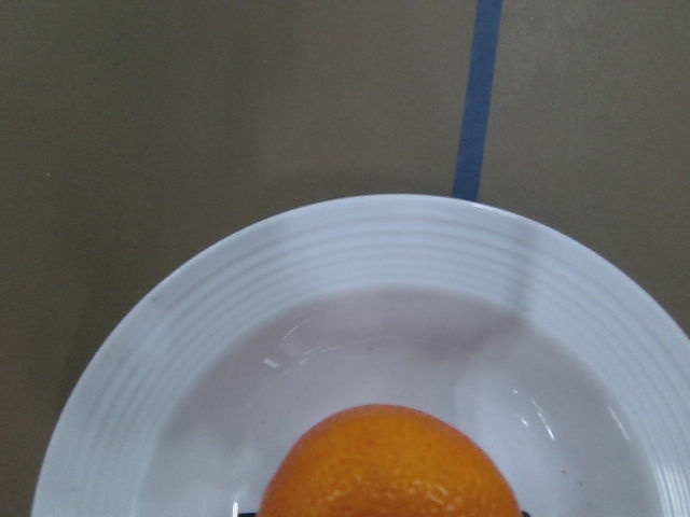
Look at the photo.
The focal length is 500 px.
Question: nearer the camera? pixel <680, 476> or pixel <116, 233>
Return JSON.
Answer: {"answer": "pixel <680, 476>"}

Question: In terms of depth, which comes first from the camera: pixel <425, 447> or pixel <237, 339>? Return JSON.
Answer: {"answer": "pixel <425, 447>"}

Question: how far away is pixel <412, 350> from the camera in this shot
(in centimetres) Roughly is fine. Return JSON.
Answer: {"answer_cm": 18}

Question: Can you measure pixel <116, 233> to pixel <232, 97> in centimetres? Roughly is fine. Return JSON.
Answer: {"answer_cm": 7}

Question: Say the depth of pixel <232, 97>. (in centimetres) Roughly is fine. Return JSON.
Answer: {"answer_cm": 20}

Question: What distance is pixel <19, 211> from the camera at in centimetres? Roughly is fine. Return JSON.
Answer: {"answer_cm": 20}

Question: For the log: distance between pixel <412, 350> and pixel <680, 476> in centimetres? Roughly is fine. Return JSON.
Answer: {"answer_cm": 9}

